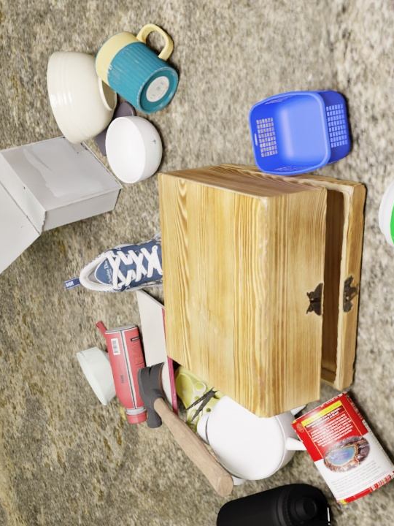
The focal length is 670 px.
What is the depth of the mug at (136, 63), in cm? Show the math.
Edges: (147, 24), (146, 113)
Real span across the view ≈ 13.4 cm
Span in the image = √((147 − 146)² + (113 − 24)²) = 89 px
Distance = focal length × real span / span in the image = 670 × 13.4 / 89 = 100.9 cm
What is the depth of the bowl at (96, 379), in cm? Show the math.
Edges: (83, 350), (107, 404)
Real span across the view ≈ 11.7 cm
Span in the image = √((107 − 83)² + (404 − 350)²) = 59 px
Distance = focal length × real span / span in the image = 670 × 11.7 / 59 = 132.9 cm
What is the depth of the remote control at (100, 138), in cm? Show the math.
Edges: (131, 104), (97, 147)
Real span across the view ≈ 9.2 cm
Span in the image = √((131 − 97)² + (147 − 104)²) = 55 px
Distance = focal length × real span / span in the image = 670 × 9.2 / 55 = 112.1 cm
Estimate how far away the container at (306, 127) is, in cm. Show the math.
Edges: (250, 131), (349, 131)
Real span across the view ≈ 12.1 cm
Span in the image = 349 − 250 = 99 px
Distance = focal length × real span / span in the image = 670 × 12.1 / 99 = 81.9 cm
